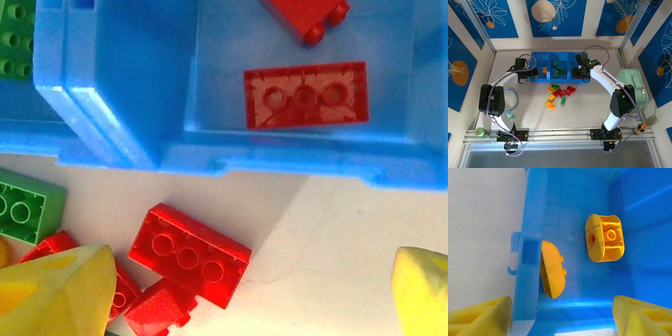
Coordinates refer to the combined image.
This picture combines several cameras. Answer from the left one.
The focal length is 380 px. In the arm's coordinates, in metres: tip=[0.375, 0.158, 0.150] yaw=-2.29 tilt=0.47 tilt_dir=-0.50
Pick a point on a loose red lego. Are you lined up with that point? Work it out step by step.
Loose red lego: pixel (190, 254)
Going straight down, the gripper lands at: (277, 182)
Offset right in the picture ≈ -0.049 m
Offset up in the picture ≈ -0.039 m
Picture right, in the arm's axes = (cos(yaw), sin(yaw)) = (cos(-2.29), sin(-2.29)) = (-0.659, -0.752)
Picture up, in the arm's axes = (-sin(yaw), cos(yaw)) = (0.752, -0.659)
Move = offset right × picture right + offset up × picture up = -0.049 × (-0.659, -0.752) + (-0.039) × (0.752, -0.659) = (0.003, 0.063) m
New position = tip + move = (0.375, 0.158) + (0.003, 0.063) = (0.378, 0.221) m
Distance to move = √(0.003² + 0.063²) = 0.063 m
Lined up (within 0.02 m)? 0.063 ≥ 0.02, so no
